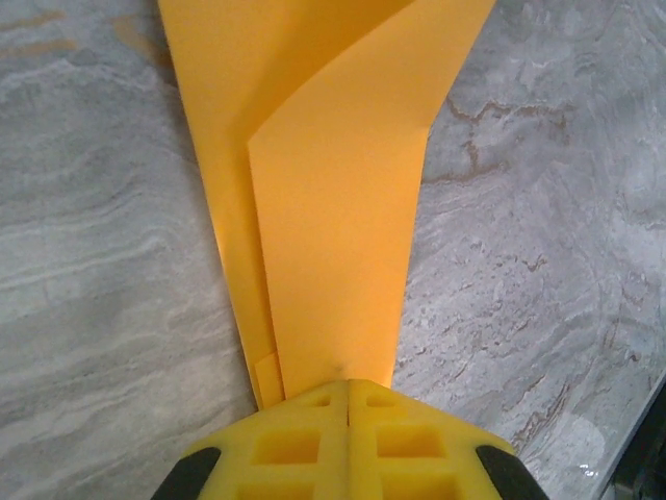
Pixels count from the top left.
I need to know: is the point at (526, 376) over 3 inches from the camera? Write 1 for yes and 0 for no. 1
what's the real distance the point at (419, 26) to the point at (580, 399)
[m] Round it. Around 0.18 meters, point to point.
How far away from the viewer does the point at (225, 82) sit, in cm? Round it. The camera is 7 centimeters from the point at (225, 82).
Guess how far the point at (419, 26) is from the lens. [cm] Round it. 9 centimeters from the camera.
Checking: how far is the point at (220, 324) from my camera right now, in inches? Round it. About 3 inches.
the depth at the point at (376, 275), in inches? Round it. 4 inches.
